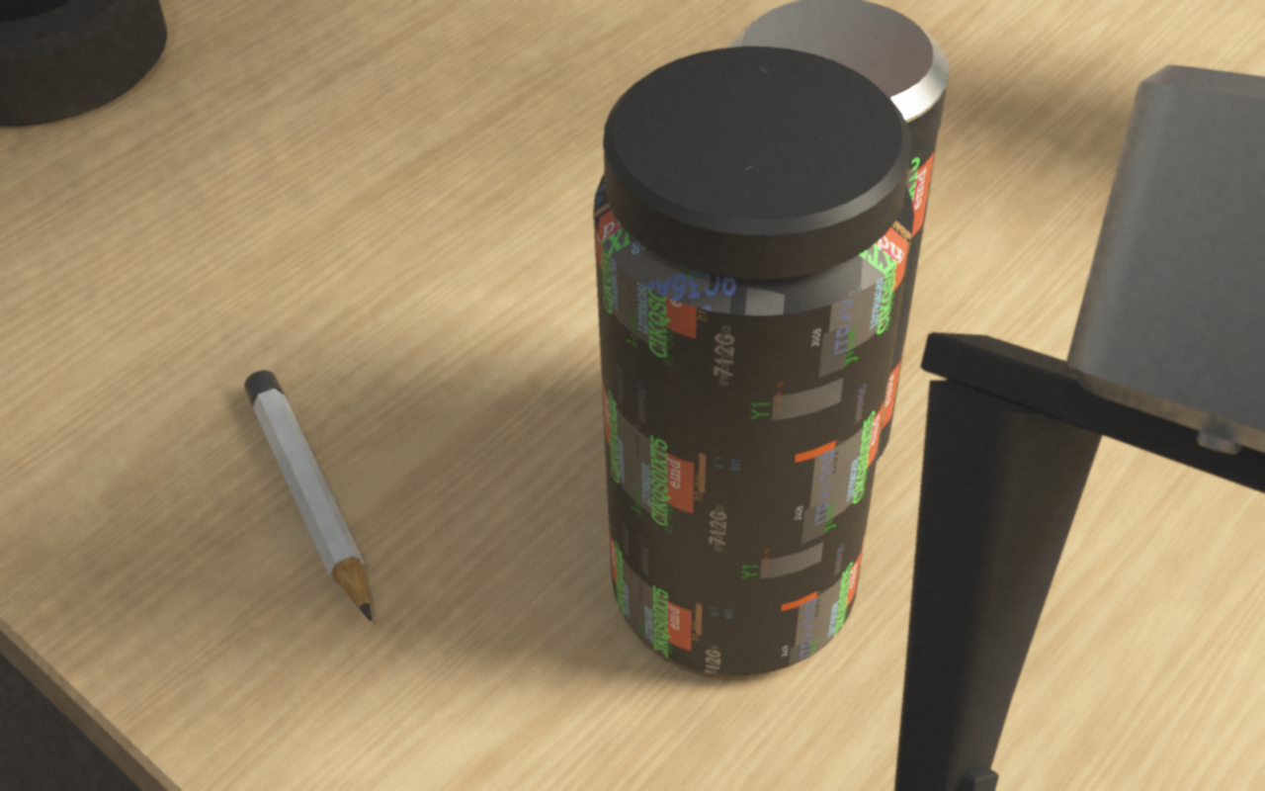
Measured from the camera, the farther of the jar at x=746, y=346 and the pencil at x=308, y=486 is the pencil.
In camera coordinates, pixel x=755, y=483 has a depth of 32.0 cm.
Ranking pixel x=287, y=459 and pixel x=1045, y=479 by depth, the farther comes out as pixel x=287, y=459.
Pixel x=716, y=235 has a depth from the camera of 27.4 cm.
Measured from the camera, pixel x=817, y=382 is 30.1 cm away.
Between the pencil at x=308, y=486 and the jar at x=746, y=346, the distance is 17.6 cm.
Depth-wise, of pixel x=764, y=668 and pixel x=864, y=189, the nearer is pixel x=864, y=189.
